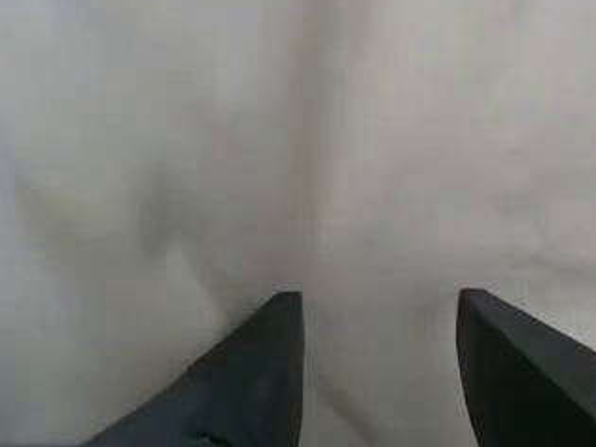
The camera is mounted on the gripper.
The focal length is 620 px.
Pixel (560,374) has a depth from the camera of 7.2 centimetres.
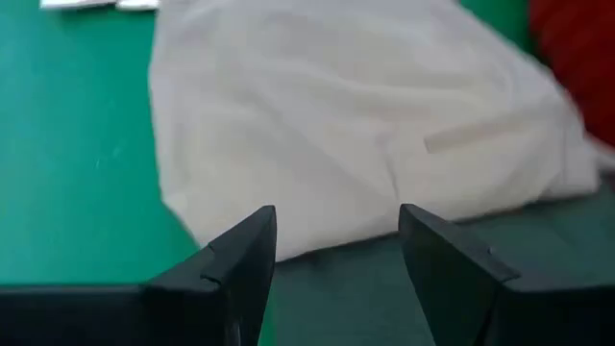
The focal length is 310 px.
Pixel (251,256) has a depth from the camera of 7.3 centimetres.
